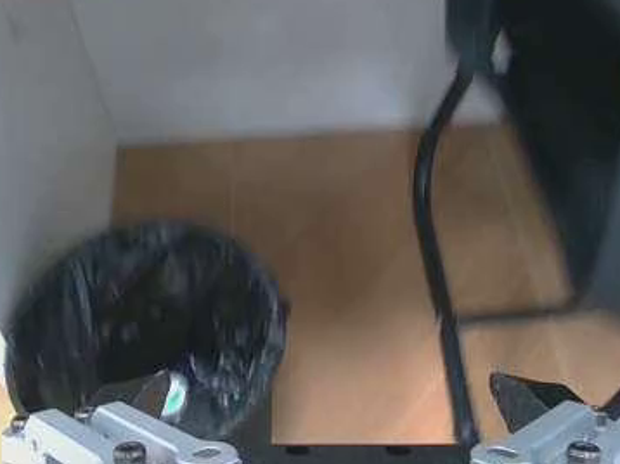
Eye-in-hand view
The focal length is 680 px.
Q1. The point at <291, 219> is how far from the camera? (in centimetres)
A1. Roughly 102.3 cm.

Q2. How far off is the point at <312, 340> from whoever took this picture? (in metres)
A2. Somewhere near 0.900 m.

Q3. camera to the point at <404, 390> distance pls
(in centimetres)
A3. 85.4 cm or so.

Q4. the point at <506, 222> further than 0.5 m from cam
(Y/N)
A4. Y

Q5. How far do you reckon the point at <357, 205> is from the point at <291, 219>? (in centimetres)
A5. It's about 10.2 cm.

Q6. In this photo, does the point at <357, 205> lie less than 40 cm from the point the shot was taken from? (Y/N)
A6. N

